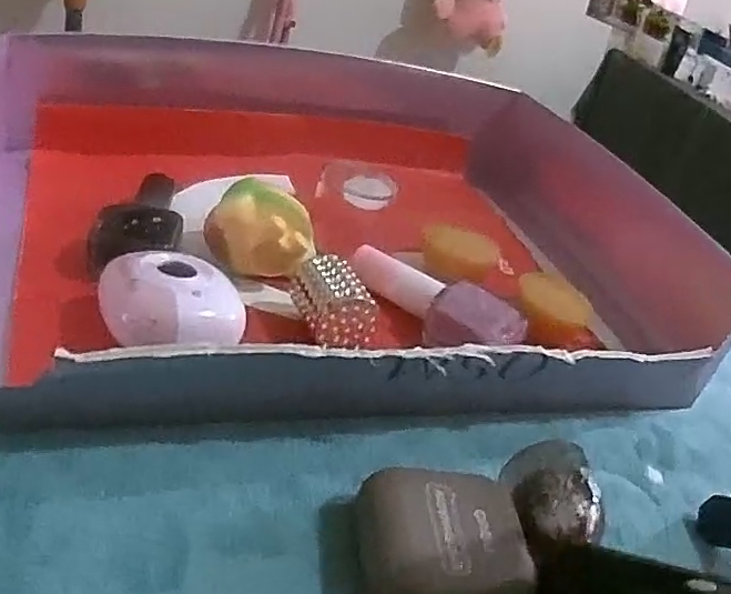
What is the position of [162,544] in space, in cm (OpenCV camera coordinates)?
(-5.2, 6.4, 16.4)

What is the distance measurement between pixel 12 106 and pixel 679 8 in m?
1.660

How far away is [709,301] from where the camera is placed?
11.68 inches

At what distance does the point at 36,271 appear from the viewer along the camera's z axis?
24.5 centimetres

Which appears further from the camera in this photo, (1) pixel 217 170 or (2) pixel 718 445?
(1) pixel 217 170

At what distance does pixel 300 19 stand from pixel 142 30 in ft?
0.976

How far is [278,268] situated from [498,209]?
203 millimetres

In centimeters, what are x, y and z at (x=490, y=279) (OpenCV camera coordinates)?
(6.2, -1.0, 33.7)

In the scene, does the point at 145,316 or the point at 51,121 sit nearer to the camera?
the point at 145,316

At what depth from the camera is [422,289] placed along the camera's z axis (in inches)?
11.05

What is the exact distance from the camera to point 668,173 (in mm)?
1335

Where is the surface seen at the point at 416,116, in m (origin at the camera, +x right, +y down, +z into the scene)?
(0.034, -0.112, 0.415)

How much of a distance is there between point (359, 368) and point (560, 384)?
0.286 ft

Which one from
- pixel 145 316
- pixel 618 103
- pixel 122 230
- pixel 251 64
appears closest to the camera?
pixel 145 316

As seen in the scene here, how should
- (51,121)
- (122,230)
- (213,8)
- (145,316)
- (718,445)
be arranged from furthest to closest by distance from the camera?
(213,8)
(51,121)
(718,445)
(122,230)
(145,316)

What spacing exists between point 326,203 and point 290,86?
0.076m

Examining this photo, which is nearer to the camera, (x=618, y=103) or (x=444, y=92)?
(x=444, y=92)

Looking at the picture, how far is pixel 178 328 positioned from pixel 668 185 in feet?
4.464

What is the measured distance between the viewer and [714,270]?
0.295m

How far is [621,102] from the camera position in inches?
57.50

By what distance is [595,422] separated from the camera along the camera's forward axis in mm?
267

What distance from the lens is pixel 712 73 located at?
4.868 feet

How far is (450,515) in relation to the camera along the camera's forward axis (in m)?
0.178
